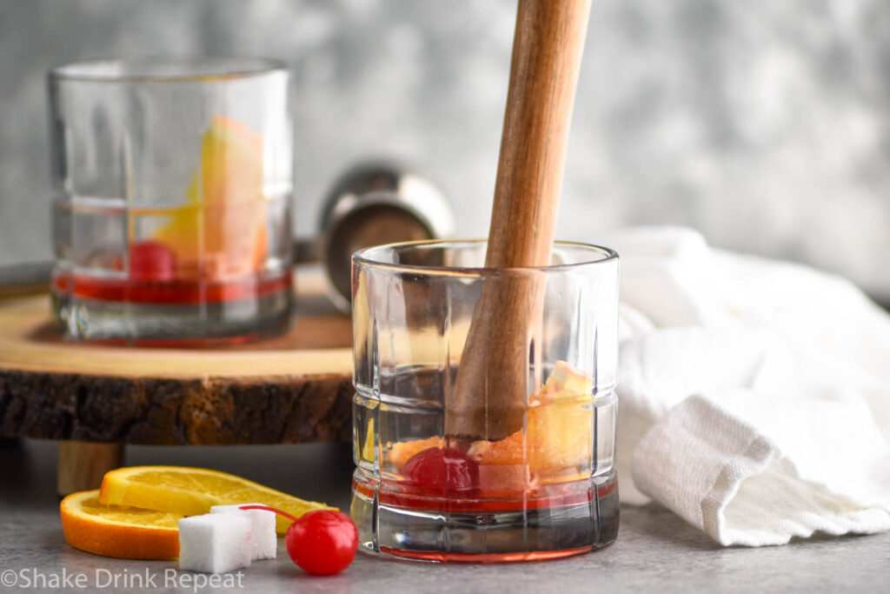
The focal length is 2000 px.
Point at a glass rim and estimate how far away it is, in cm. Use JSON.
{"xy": [425, 269], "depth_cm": 58.6}
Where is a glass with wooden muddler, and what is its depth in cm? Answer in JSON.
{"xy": [509, 455], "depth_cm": 59.0}
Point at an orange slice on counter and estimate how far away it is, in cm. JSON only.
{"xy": [195, 490], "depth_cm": 64.2}
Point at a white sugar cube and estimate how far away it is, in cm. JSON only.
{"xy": [215, 543], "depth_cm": 59.8}
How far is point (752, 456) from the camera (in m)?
0.628
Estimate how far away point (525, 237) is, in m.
0.598
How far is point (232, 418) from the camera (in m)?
0.670
